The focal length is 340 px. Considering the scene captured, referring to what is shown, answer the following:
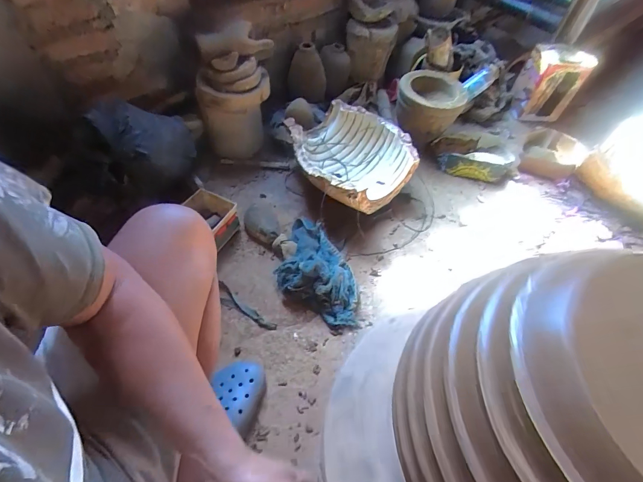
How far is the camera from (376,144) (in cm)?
104.5

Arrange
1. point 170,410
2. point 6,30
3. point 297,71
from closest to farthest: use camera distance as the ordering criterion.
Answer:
point 170,410 → point 6,30 → point 297,71

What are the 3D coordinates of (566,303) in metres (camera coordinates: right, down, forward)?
(0.162, 0.041, 0.226)

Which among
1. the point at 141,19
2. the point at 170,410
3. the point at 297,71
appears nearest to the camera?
the point at 170,410

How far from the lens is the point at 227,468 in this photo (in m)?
0.36

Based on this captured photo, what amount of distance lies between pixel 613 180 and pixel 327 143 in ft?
2.86

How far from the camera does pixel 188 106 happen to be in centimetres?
97.7

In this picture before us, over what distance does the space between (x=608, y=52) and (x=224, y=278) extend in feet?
5.20

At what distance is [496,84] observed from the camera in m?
1.23

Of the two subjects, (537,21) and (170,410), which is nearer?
(170,410)

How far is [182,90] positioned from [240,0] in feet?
1.13

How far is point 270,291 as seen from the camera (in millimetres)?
847

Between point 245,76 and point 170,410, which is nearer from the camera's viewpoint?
point 170,410

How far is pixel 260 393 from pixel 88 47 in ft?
2.91

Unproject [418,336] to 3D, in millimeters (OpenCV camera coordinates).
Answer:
(91, 90, 321)

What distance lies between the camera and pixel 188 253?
1.592ft

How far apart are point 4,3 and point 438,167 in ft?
3.75

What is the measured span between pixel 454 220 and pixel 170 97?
0.90m

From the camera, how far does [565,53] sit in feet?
3.88

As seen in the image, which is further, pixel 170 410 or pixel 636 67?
pixel 636 67

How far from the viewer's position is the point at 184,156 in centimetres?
84.7

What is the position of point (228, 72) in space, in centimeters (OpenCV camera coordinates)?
(-24.9, -45.4, 92.1)

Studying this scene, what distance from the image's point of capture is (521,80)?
1.24 m
